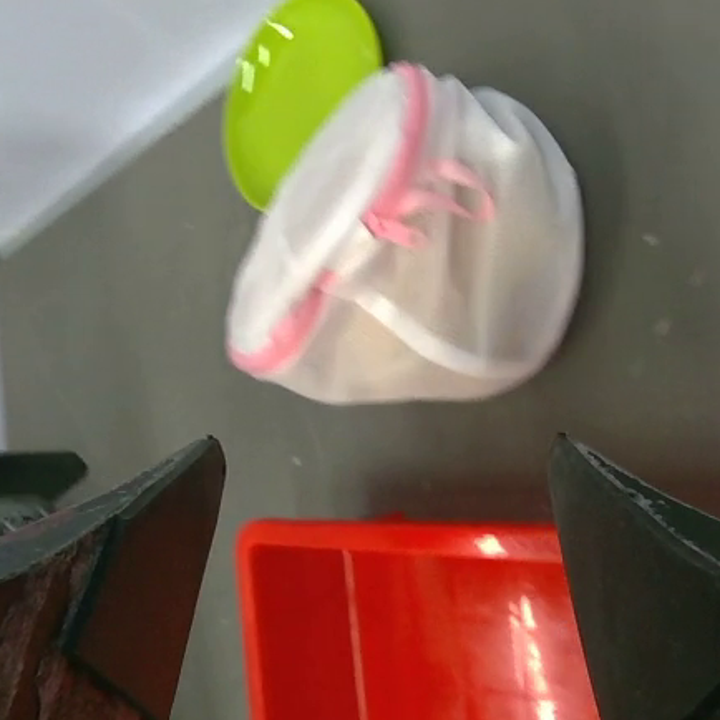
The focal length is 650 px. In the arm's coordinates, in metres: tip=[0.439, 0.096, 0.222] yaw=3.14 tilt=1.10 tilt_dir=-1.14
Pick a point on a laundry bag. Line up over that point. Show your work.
Laundry bag: at (410, 271)
Where the gripper would land: (663, 432)
Gap right in the picture ≈ -0.068 m
Gap up in the picture ≈ 0.068 m
Picture right, in the arm's axes = (cos(yaw), sin(yaw)) = (cos(3.14), sin(3.14)) = (-1.000, 0.002)
Picture up, in the arm's axes = (-sin(yaw), cos(yaw)) = (-0.002, -1.000)
Move = gap right · picture right + gap up · picture up = -0.068 · (-1.000, 0.002) + 0.068 · (-0.002, -1.000) = (0.068, -0.068) m
Target = tip + move = (0.439, 0.096) + (0.068, -0.068) = (0.507, 0.028) m
Length of the move = √(0.068² + (-0.068)²) = 0.096 m
Lined up to begin with (within 0.02 m)? 0.096 ≥ 0.02, so no
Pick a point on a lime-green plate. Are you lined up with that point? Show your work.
Lime-green plate: at (311, 52)
Where the gripper would land: (663, 432)
Gap right in the picture ≈ -0.217 m
Gap up in the picture ≈ 0.253 m
Picture right, in the arm's axes = (cos(yaw), sin(yaw)) = (cos(3.14), sin(3.14)) = (-1.000, 0.002)
Picture up, in the arm's axes = (-sin(yaw), cos(yaw)) = (-0.002, -1.000)
Move = gap right · picture right + gap up · picture up = -0.217 · (-1.000, 0.002) + 0.253 · (-0.002, -1.000) = (0.216, -0.253) m
Target = tip + move = (0.439, 0.096) + (0.216, -0.253) = (0.655, -0.157) m
Length of the move = √(0.216² + (-0.253)²) = 0.333 m
Lined up (within 0.02 m)? 0.333 ≥ 0.02, so no
